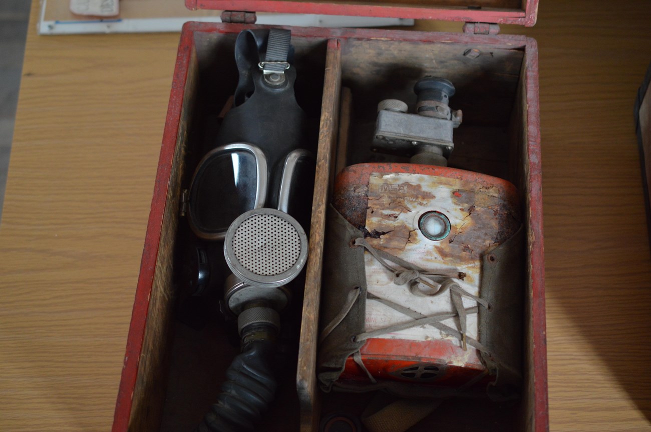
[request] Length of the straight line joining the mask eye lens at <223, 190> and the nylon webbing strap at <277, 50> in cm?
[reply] The distance is about 13 cm.
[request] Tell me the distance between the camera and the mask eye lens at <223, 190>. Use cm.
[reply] 85 cm.
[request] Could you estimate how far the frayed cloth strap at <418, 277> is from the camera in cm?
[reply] Somewhere near 79 cm.
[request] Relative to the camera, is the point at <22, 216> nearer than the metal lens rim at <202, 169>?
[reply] no
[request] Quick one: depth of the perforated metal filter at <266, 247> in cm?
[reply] It's about 77 cm away.
